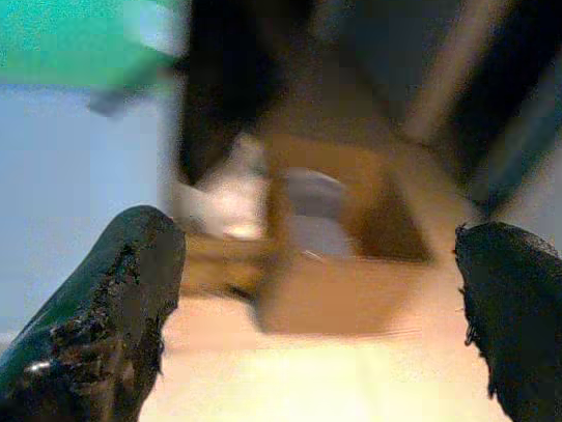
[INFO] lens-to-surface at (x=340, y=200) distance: 98.8 cm
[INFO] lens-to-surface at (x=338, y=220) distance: 99.8 cm
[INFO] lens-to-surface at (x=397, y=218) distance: 94.4 cm
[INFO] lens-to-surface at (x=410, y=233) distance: 89.8 cm
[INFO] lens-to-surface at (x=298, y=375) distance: 87.3 cm
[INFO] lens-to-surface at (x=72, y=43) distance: 40.8 cm
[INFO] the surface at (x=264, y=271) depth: 89.4 cm
